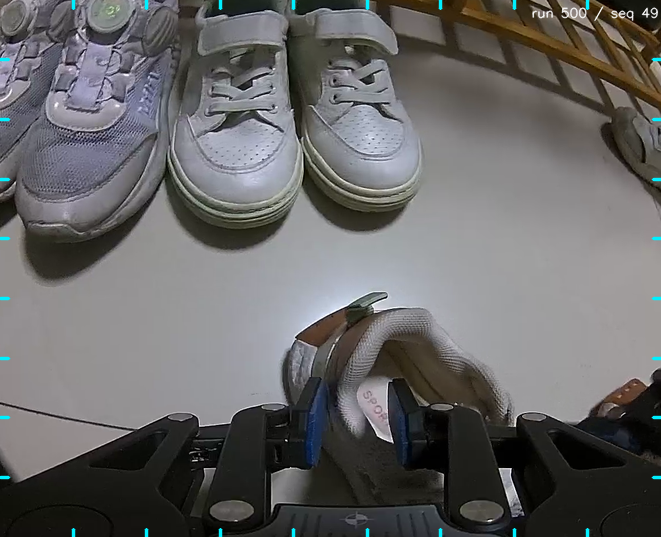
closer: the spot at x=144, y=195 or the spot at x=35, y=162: spot at x=35, y=162
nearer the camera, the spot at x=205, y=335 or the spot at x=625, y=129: spot at x=205, y=335
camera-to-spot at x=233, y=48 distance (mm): 210
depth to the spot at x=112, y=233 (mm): 225
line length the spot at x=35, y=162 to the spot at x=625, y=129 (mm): 465
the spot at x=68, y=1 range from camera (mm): 194
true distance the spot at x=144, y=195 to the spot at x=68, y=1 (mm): 148
